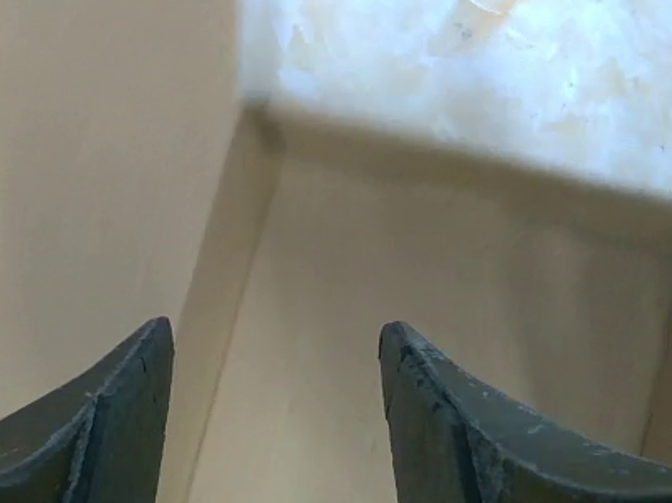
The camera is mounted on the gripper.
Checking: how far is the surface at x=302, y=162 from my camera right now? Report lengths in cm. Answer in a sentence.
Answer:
From the viewpoint of this photo, the surface at x=302, y=162 is 31.5 centimetres away.
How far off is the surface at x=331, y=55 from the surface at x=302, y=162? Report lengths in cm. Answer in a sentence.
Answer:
Measured point to point, the surface at x=302, y=162 and the surface at x=331, y=55 are 5.7 centimetres apart.
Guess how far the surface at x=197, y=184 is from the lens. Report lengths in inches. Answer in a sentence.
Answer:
The camera is separated from the surface at x=197, y=184 by 11.8 inches.
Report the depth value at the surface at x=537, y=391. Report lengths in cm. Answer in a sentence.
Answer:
Along the camera's viewing axis, the surface at x=537, y=391 is 34.5 centimetres out.
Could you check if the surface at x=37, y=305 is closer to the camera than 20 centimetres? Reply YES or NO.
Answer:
NO
